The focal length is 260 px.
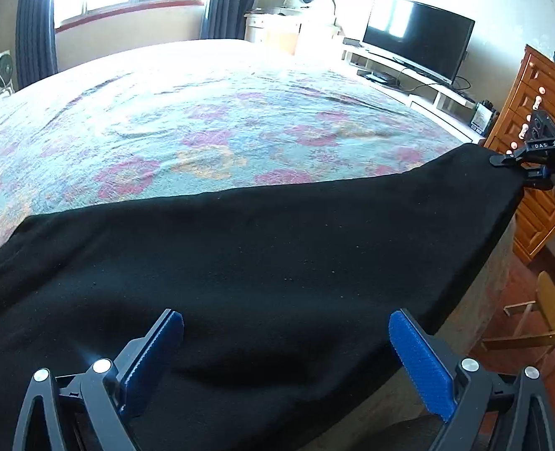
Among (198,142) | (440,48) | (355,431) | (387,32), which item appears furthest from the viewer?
(387,32)

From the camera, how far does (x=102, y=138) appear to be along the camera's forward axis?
0.293m

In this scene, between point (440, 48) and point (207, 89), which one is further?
point (440, 48)

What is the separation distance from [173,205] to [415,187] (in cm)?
27.3

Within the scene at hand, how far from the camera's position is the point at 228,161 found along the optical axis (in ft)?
0.900

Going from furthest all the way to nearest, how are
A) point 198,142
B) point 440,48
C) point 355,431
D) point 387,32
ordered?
point 387,32 → point 440,48 → point 198,142 → point 355,431

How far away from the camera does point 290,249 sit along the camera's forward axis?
0.193 m

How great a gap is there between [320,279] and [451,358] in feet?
0.386

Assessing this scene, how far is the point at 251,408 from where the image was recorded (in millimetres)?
110

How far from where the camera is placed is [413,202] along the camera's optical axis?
26.3 centimetres

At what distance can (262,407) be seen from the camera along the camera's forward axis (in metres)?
0.111

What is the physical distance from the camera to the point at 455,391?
51 millimetres

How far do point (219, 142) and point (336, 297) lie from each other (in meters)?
0.234

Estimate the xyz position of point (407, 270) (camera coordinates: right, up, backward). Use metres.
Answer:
(0.110, -0.037, -0.194)

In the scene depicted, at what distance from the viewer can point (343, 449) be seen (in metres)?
0.112

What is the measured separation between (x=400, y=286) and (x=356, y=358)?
0.076m

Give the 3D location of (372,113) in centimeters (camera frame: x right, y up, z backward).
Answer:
(20.5, 24.7, -49.4)

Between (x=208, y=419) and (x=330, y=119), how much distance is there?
0.440 m

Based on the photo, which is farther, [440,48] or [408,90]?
[408,90]

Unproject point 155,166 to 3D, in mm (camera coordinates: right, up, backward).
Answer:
(-134, 66, -254)

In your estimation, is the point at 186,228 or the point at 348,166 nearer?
the point at 186,228

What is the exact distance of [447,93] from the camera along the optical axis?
1.133 meters

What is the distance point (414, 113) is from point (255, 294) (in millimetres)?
715
